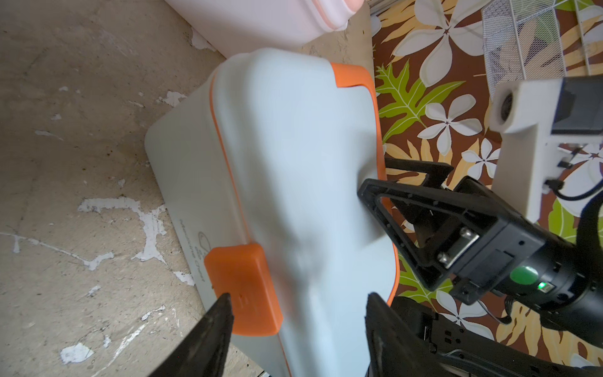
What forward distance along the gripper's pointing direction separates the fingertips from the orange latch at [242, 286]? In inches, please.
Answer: about 0.7 in
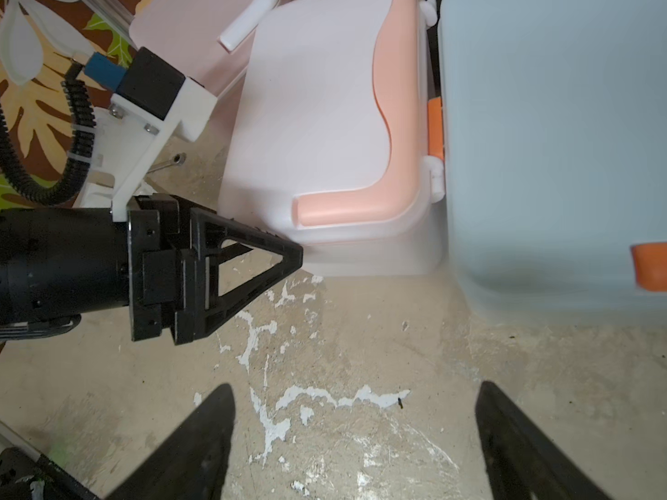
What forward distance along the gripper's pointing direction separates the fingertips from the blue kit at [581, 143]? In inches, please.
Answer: about 3.5 in
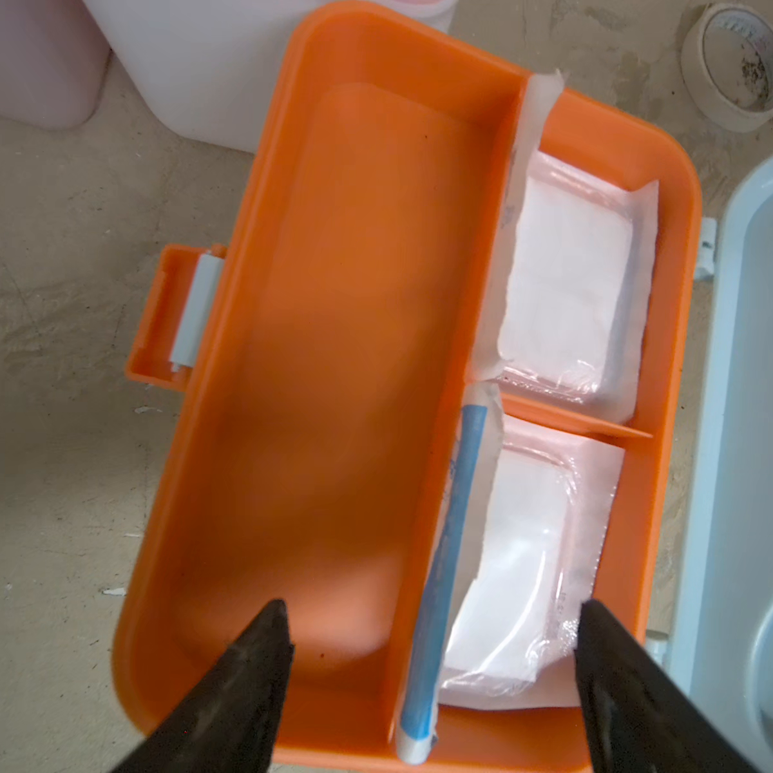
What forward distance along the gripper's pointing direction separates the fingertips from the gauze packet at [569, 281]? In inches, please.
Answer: about 4.3 in
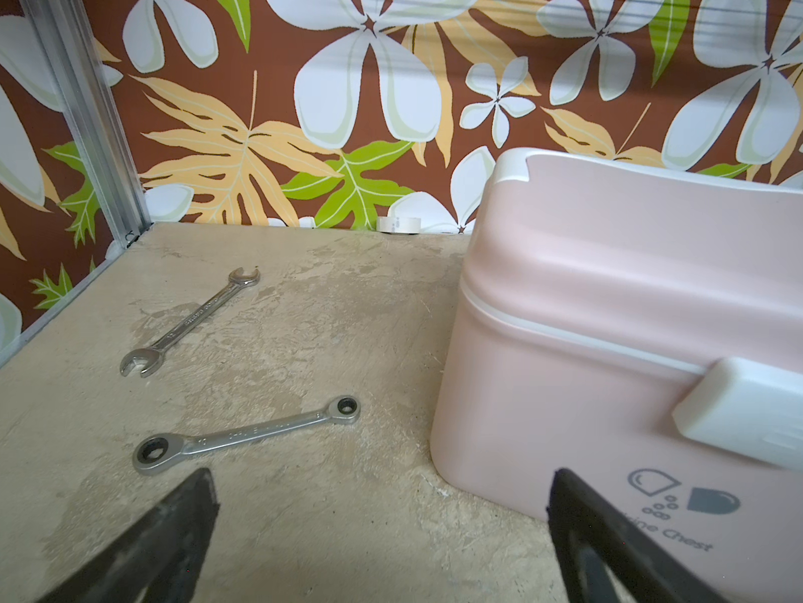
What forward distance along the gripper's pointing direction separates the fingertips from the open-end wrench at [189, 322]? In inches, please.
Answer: about 7.7 in
